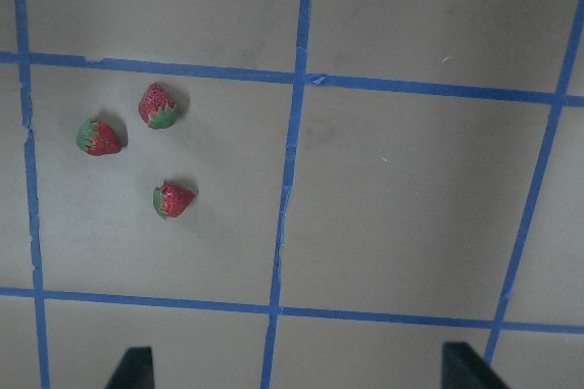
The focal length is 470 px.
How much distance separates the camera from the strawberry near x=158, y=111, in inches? 15.8 in
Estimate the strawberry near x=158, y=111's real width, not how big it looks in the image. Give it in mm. 34 mm
